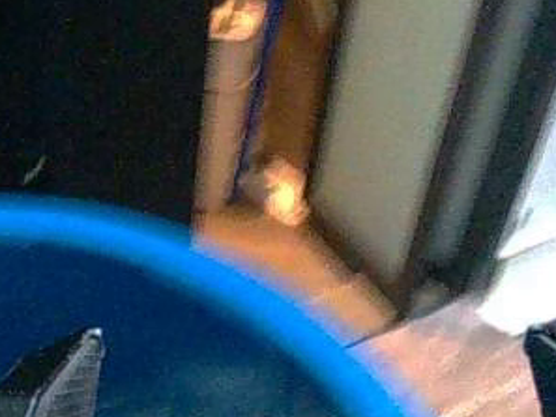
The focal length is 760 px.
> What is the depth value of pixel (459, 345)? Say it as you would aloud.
one thousand eighty millimetres
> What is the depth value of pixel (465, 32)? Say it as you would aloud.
nine hundred thirty-nine millimetres
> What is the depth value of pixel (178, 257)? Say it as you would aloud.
two hundred thirty-seven millimetres
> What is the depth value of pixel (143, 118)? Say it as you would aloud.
three hundred seventy-four millimetres
